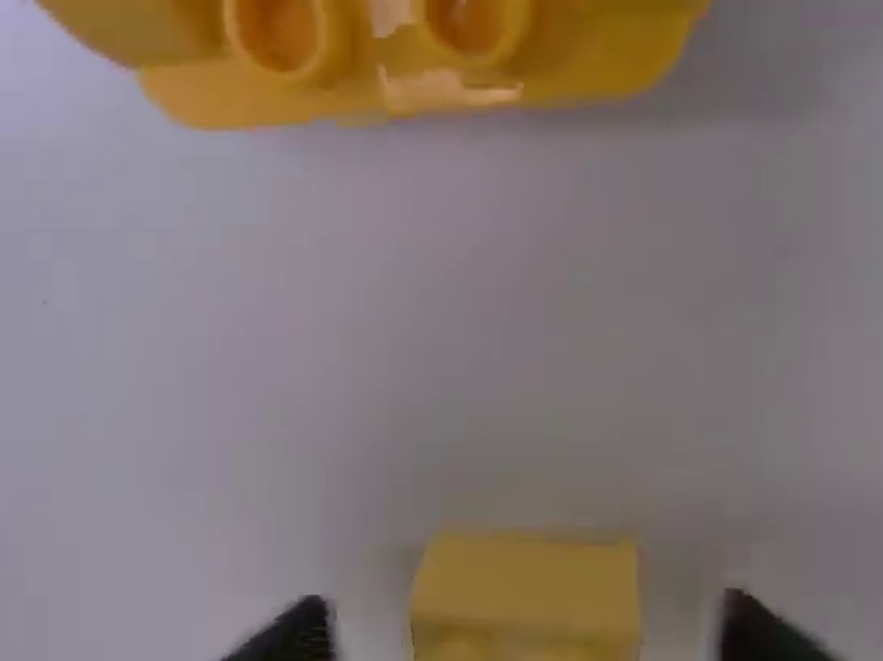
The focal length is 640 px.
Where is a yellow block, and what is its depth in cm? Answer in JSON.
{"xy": [523, 621], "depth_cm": 8.2}
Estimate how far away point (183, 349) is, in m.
0.09
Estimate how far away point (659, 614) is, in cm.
10.4
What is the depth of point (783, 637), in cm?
7.9
